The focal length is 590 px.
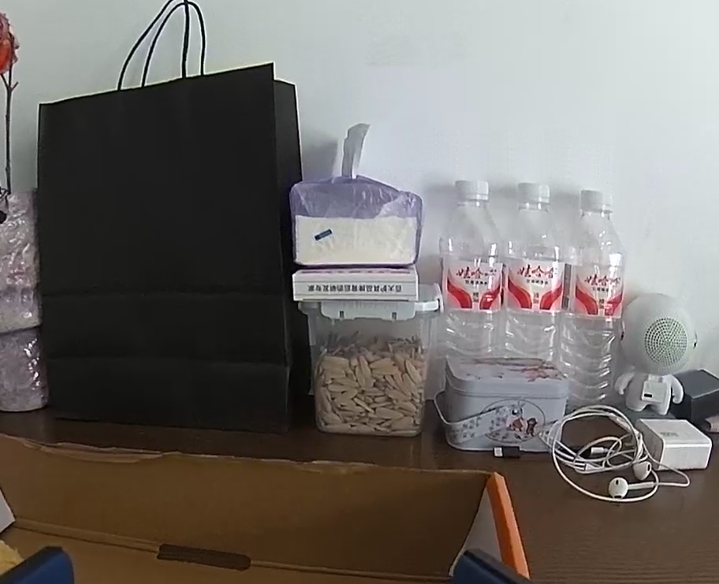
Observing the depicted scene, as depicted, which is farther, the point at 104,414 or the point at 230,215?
the point at 104,414

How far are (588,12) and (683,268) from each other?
28.9 centimetres

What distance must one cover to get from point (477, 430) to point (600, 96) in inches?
14.68

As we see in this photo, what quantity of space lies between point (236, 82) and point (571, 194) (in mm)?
336

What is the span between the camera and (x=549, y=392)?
48.3cm

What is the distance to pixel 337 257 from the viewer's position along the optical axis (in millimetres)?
474

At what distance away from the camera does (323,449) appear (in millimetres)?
483

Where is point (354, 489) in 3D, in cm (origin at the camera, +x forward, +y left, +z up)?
(29.5, 0.1, -10.3)

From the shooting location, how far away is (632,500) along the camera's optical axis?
394 mm

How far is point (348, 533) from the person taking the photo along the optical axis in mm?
300

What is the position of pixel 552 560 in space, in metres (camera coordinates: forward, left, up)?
(0.324, -0.126, -0.159)

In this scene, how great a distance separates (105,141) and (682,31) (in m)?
0.62

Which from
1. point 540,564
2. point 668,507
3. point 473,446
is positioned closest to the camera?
point 540,564

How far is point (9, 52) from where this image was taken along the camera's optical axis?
0.39 metres

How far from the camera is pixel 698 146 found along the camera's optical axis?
0.56 metres

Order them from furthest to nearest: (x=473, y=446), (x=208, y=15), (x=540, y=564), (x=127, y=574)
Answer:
(x=208, y=15), (x=473, y=446), (x=540, y=564), (x=127, y=574)

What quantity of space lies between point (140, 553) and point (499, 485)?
0.711 feet

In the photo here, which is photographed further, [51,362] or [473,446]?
[51,362]

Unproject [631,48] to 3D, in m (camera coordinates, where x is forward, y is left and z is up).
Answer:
(0.551, -0.299, 0.275)

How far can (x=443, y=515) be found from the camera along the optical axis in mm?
292

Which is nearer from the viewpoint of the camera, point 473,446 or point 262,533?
point 262,533

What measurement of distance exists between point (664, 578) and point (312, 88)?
531mm

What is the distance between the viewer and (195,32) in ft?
1.89
